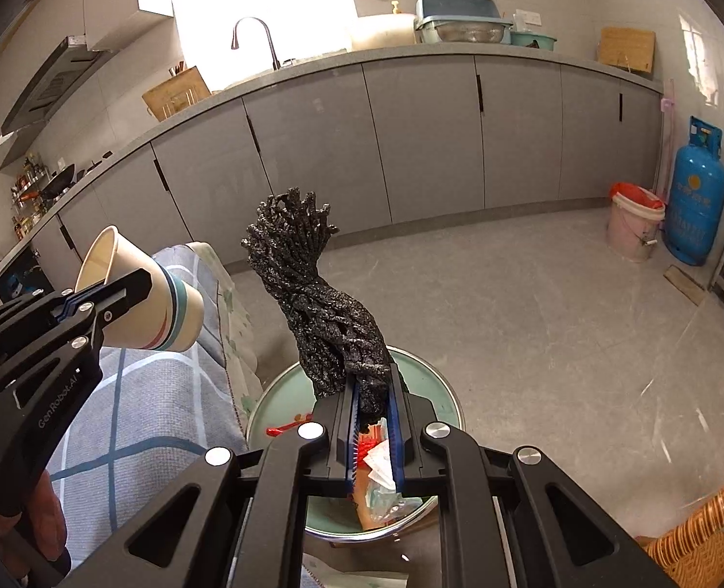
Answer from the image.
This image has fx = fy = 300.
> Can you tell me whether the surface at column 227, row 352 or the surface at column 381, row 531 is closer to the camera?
The surface at column 381, row 531.
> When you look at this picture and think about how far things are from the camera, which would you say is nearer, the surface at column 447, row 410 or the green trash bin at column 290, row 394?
The surface at column 447, row 410.
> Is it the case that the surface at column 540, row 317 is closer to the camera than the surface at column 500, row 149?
Yes.
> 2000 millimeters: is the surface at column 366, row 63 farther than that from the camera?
No.
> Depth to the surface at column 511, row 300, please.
Roughly 862 millimeters.
